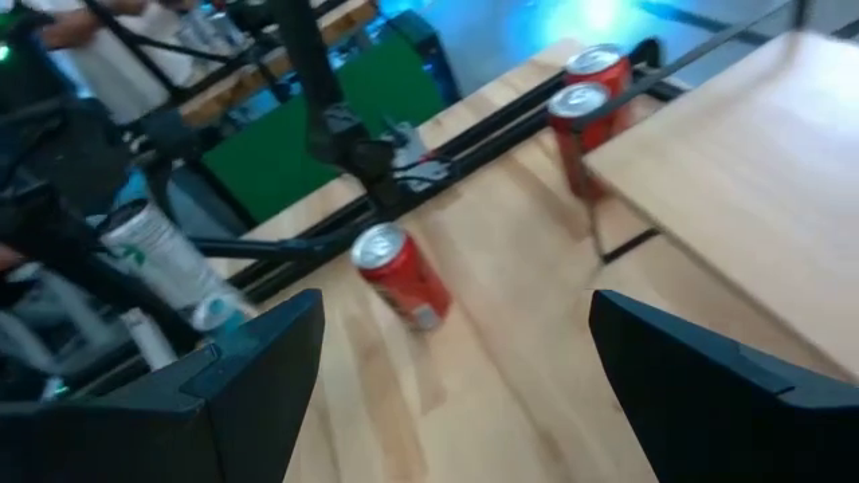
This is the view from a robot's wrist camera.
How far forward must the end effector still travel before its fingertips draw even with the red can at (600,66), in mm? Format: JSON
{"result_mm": 397}

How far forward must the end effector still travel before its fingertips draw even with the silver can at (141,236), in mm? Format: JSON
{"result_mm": 290}

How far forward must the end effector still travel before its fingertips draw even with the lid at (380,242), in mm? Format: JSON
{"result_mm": 304}

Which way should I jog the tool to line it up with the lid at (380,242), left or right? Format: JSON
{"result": "left"}

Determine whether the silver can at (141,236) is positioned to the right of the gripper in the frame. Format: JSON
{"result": false}

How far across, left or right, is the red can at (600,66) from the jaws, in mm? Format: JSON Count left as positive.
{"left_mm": -171}

